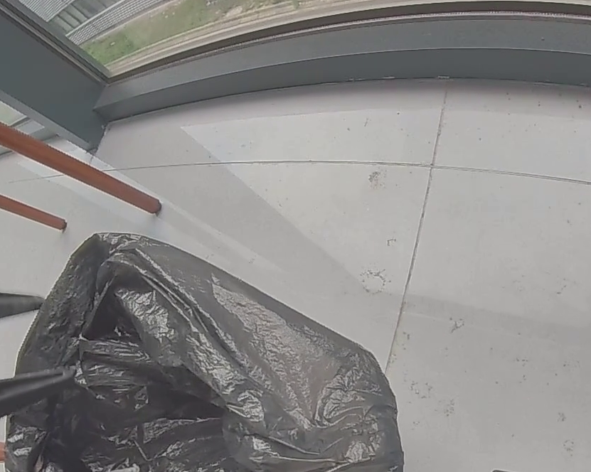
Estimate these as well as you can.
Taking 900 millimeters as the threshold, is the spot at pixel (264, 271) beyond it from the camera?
no
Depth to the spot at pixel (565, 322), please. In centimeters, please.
It's about 29.8 centimeters away.
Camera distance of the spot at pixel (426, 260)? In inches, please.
15.3 inches, roughly.
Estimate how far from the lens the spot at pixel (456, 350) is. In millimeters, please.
338 millimeters or so.
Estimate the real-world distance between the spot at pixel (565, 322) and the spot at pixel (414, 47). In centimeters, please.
The distance is about 37.0 centimeters.
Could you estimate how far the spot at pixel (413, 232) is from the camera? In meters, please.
Somewhere near 0.408 meters.
